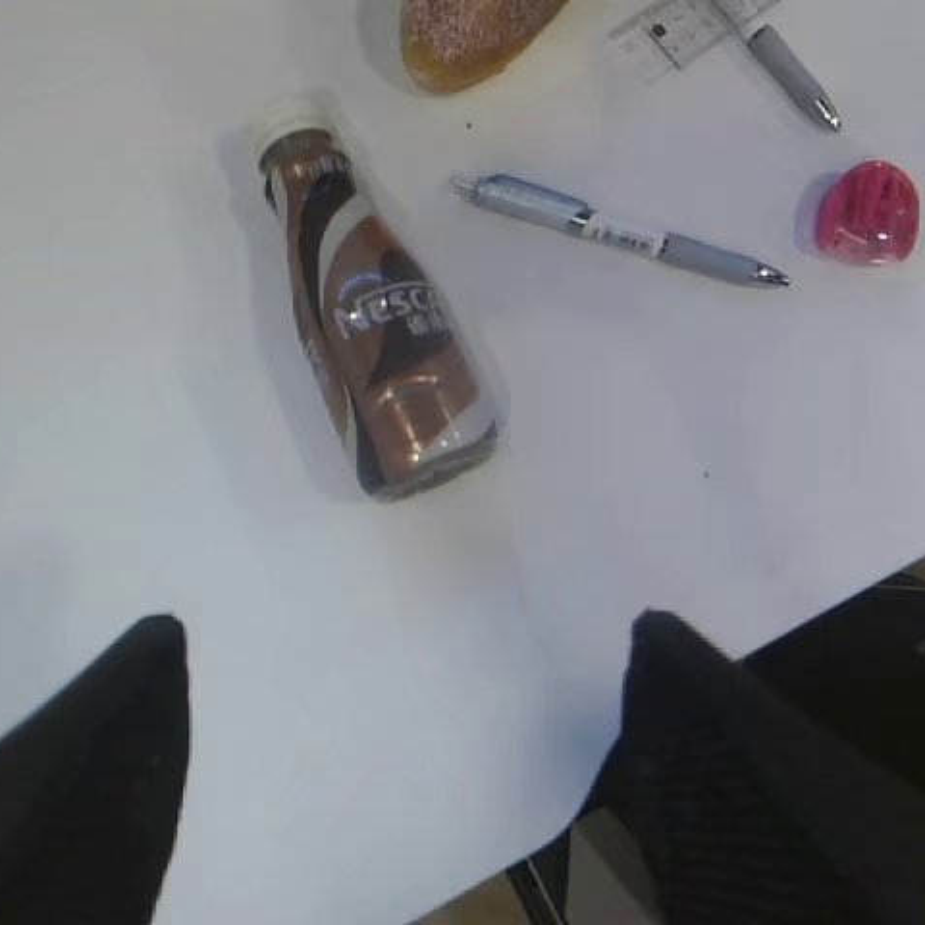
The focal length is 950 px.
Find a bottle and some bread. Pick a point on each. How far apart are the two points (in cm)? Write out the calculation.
Bottle: at (411, 409), depth ≈ 34.4 cm
Bread: at (457, 43), depth ≈ 38.8 cm
Gap in the image plane ≈ 15.2 cm
Depth gap = 38.8 − 34.4 = 4.4 cm
Straight-line distance = √(gap in the image plane² + depth gap²) = √(15.2² + 4.4²) = 15.8 cm
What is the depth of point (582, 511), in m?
0.395
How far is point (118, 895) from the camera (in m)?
0.096
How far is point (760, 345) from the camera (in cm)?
40.4
